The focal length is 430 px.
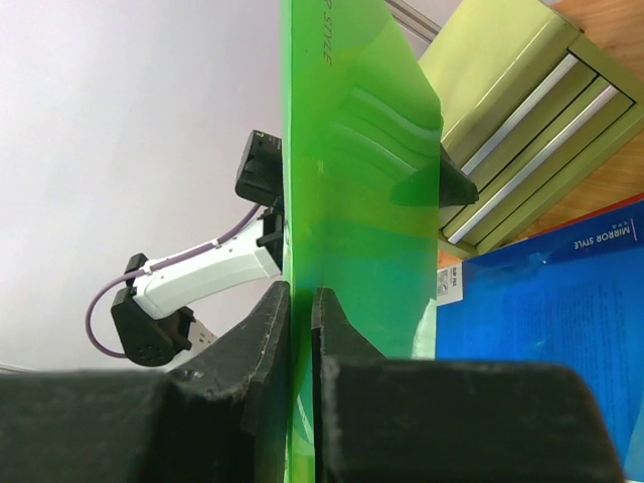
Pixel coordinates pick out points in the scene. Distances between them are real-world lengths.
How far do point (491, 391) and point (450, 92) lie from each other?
1.589ft

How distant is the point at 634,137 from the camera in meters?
0.46

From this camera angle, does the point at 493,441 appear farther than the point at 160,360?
No

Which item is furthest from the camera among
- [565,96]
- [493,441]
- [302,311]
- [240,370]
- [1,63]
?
[1,63]

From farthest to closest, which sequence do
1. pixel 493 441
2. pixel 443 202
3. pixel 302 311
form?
1. pixel 443 202
2. pixel 302 311
3. pixel 493 441

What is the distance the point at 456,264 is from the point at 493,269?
0.06m

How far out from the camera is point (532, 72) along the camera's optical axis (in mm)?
406

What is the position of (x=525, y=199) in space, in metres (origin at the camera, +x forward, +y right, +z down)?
(0.523, 0.248, -0.051)

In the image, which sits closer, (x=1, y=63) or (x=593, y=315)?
(x=593, y=315)

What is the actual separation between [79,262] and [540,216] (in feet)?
2.77

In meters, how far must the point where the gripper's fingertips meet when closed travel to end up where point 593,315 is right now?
0.37

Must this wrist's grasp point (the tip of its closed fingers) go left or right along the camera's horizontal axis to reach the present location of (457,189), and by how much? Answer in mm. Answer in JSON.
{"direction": "right", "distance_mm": 112}

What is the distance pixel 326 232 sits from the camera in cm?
15.8

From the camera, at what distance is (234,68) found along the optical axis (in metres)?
0.86

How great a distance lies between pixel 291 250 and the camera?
13.7 cm

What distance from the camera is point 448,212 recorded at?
538 millimetres

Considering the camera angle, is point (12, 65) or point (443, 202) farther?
point (12, 65)

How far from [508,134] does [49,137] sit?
0.79m

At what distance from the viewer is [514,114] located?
17.24 inches

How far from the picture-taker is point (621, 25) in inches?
20.79

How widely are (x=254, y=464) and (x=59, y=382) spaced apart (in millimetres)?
39

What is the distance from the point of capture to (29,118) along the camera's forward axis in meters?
0.78

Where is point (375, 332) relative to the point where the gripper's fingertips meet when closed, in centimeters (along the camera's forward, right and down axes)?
(4.6, 3.0, 2.4)

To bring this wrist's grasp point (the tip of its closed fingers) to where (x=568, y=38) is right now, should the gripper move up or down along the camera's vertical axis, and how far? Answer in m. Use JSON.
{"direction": "up", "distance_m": 0.200}

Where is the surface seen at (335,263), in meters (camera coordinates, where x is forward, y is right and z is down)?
(0.165, 0.005, 0.008)

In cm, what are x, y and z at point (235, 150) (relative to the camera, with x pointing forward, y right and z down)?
(90.3, -18.0, -19.1)

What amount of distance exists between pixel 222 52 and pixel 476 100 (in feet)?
1.93
